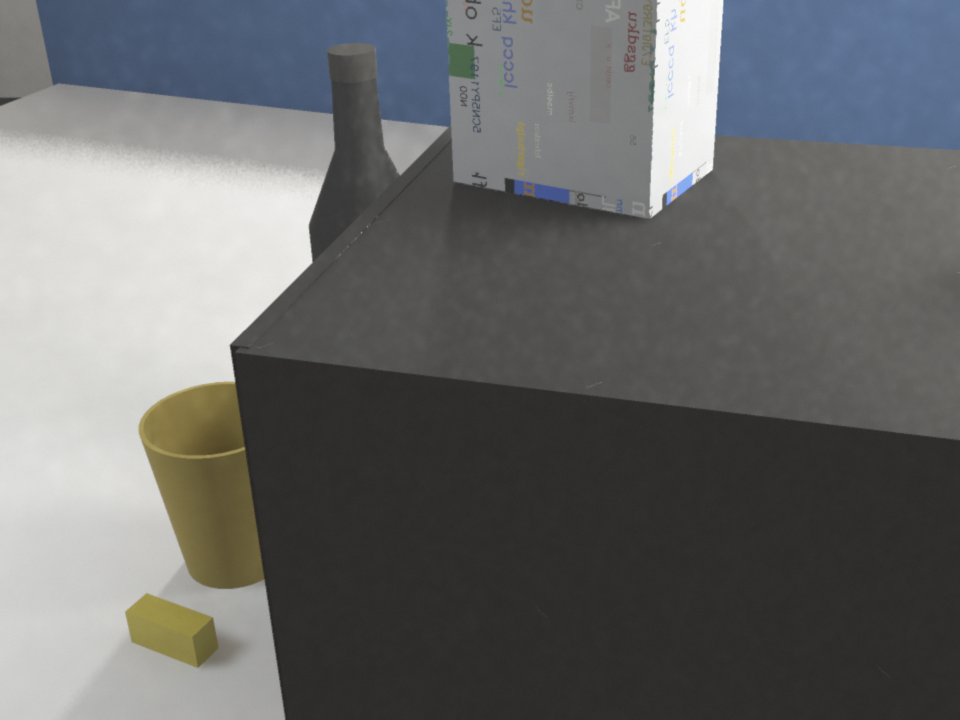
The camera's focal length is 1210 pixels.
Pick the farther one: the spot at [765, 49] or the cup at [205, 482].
spot at [765, 49]
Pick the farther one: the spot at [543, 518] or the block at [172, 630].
block at [172, 630]
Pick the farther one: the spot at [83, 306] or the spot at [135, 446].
spot at [83, 306]
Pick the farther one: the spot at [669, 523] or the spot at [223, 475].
spot at [223, 475]
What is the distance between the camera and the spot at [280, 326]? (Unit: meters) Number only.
0.413
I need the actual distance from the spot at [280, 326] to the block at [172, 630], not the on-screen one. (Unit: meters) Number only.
0.351
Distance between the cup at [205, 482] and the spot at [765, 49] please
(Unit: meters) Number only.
0.913
